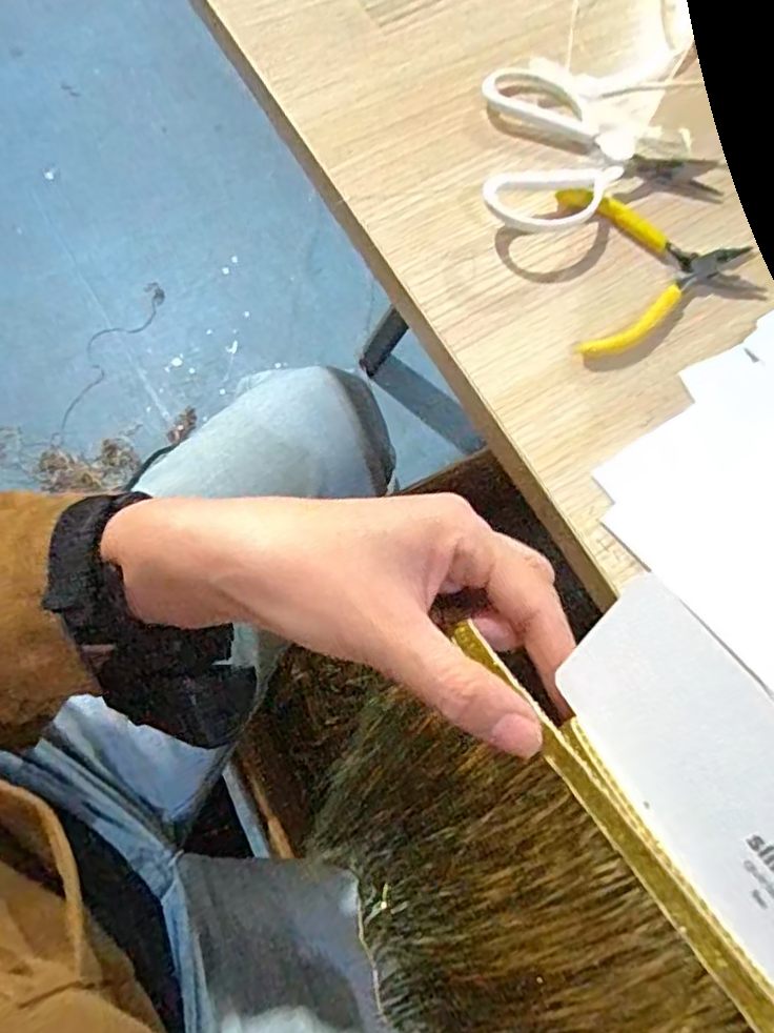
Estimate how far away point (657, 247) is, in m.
0.351
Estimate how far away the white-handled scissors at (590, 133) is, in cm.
36.9
